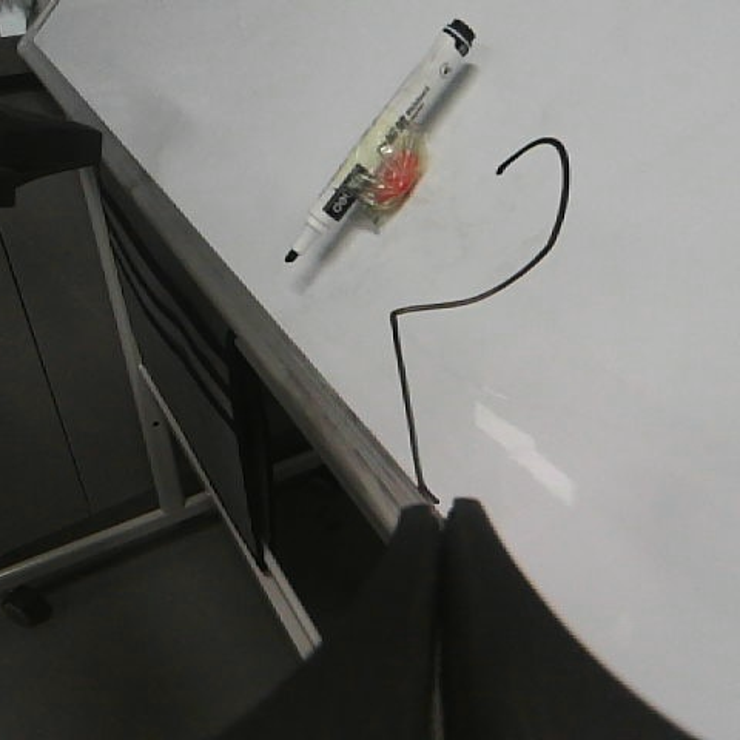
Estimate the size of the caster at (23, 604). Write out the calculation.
Actual size ≈ 6.7 cm
Opposite edges: (10, 592), (41, 622)
Size in the image = sqrt((41 - 10)^2 + (622 - 592)^2) = 43 px
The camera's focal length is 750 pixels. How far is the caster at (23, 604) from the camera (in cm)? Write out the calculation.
Distance from the camera = focal length * actual size / size in the image = 750 * 6.7 / 43 = 116.9 cm
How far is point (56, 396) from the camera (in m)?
1.089
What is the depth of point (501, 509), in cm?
27.3
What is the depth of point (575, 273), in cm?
28.8
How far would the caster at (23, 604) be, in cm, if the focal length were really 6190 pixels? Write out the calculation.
Distance from the camera = focal length * actual size / size in the image = 6190 * 6.7 / 43 = 964.5 cm
